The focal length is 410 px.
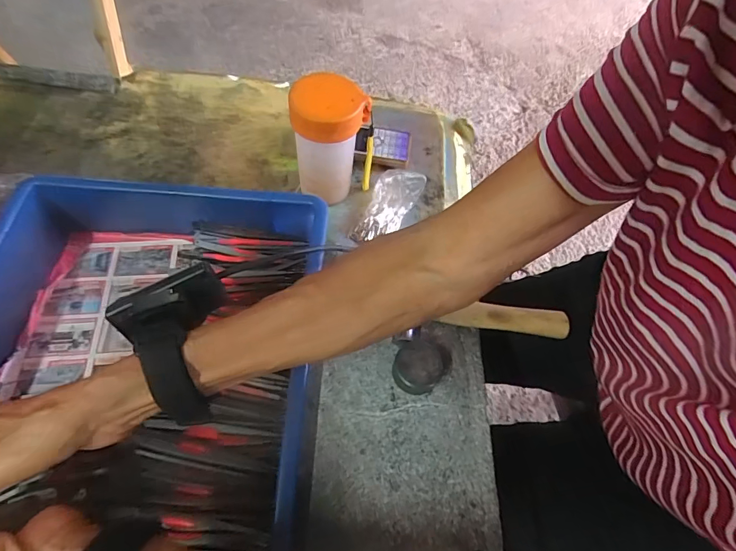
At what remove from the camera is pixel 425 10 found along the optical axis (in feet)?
5.74

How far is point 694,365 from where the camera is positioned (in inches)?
9.44

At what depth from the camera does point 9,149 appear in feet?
1.62

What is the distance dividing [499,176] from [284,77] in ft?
4.80

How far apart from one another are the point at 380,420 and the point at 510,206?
18.8 centimetres

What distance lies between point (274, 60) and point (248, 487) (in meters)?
1.55

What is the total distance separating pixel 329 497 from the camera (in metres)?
0.29

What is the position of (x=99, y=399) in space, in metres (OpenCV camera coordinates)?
(-0.145, 0.067, 0.224)

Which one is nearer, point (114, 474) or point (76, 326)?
point (114, 474)

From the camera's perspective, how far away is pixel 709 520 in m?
0.20

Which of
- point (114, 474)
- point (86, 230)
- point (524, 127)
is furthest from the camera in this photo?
point (524, 127)

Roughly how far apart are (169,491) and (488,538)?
0.23 meters

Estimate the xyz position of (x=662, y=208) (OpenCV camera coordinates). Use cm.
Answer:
(15.9, -3.6, 22.5)

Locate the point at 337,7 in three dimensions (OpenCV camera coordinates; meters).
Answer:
(-0.124, -1.092, 1.688)

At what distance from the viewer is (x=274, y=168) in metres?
0.52

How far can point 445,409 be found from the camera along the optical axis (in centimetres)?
32.7

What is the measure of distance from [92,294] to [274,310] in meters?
0.26

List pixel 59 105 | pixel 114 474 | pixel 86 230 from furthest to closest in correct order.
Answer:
pixel 59 105 → pixel 86 230 → pixel 114 474

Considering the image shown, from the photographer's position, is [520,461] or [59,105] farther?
[59,105]

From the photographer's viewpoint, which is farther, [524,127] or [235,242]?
[524,127]

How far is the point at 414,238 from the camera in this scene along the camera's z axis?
0.859 feet

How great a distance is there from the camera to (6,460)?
0.21 meters

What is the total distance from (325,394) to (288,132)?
36.8 centimetres
